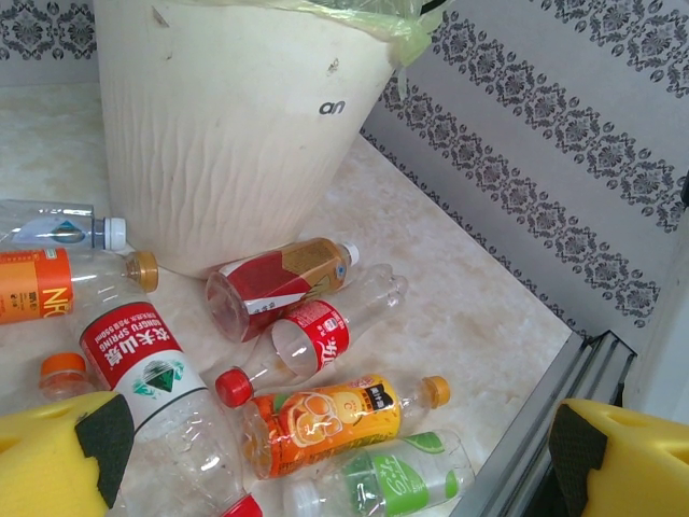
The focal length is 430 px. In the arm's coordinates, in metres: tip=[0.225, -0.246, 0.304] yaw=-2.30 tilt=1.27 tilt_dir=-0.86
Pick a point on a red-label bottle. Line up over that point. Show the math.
Red-label bottle: pixel (312, 338)
Where the gripper would land: below the image
Offset right in the image ~ 0.065 m
Offset up in the image ~ 0.181 m
Image right, in the arm's axes = (cos(yaw), sin(yaw)) = (cos(-2.30), sin(-2.30)) = (-0.666, -0.746)
Image up, in the arm's axes = (-sin(yaw), cos(yaw)) = (0.746, -0.666)
Move = offset right * image right + offset up * image up = 0.065 * (-0.666, -0.746) + 0.181 * (0.746, -0.666) = (0.092, -0.169) m
Goal = tip + move = (0.225, -0.246) + (0.092, -0.169) = (0.317, -0.415) m
Distance to move = sqrt(0.092**2 + (-0.169)**2) = 0.192 m
Already lined up (within 0.02 m)? 0.192 >= 0.02, so no
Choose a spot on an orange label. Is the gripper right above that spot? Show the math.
Orange label: pixel (33, 282)
Where the gripper would land: below the image
Offset right in the image ~ -0.164 m
Offset up in the image ~ 0.177 m
Image right, in the arm's axes = (cos(yaw), sin(yaw)) = (cos(-2.30), sin(-2.30)) = (-0.666, -0.746)
Image up, in the arm's axes = (-sin(yaw), cos(yaw)) = (0.746, -0.666)
Move = offset right * image right + offset up * image up = -0.164 * (-0.666, -0.746) + 0.177 * (0.746, -0.666) = (0.241, 0.004) m
Goal = tip + move = (0.225, -0.246) + (0.241, 0.004) = (0.466, -0.242) m
Distance to move = sqrt(0.241**2 + 0.004**2) = 0.241 m
Lined up (within 0.02 m)? 0.241 >= 0.02, so no
